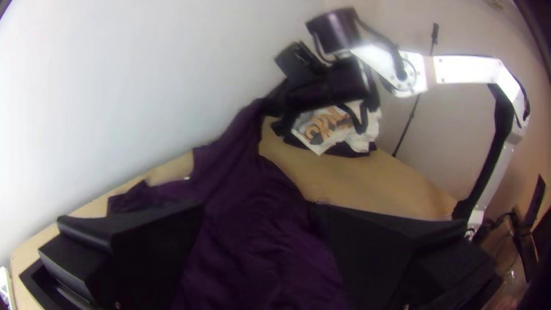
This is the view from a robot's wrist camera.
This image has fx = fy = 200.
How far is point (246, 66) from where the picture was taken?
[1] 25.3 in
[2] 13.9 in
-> 1
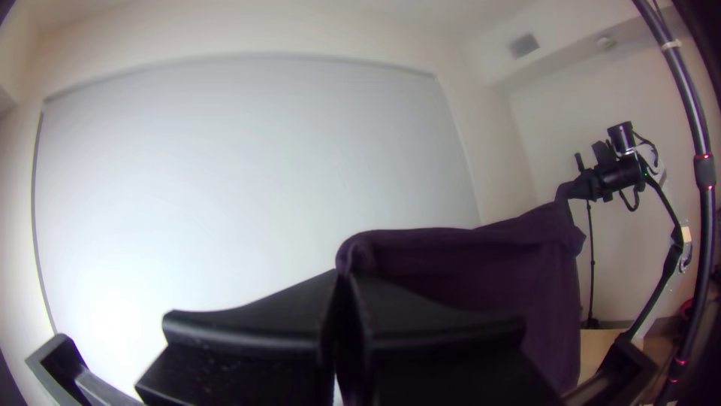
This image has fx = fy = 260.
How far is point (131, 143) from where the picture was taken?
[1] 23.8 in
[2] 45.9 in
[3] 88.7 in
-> 1
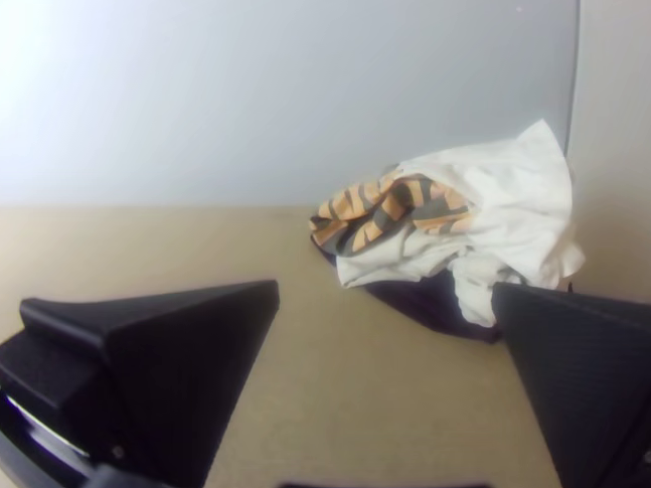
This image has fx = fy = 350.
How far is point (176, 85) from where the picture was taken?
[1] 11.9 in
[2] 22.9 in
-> 2
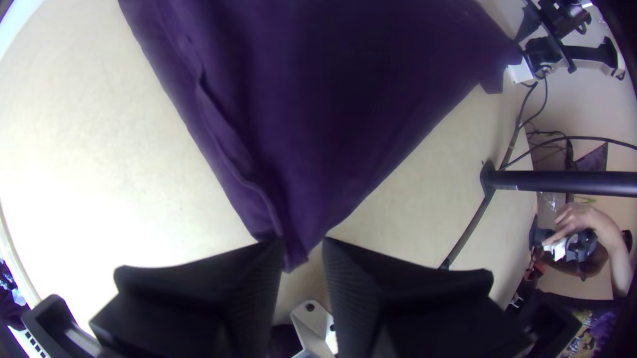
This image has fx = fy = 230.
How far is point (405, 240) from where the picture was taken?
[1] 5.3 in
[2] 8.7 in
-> 2
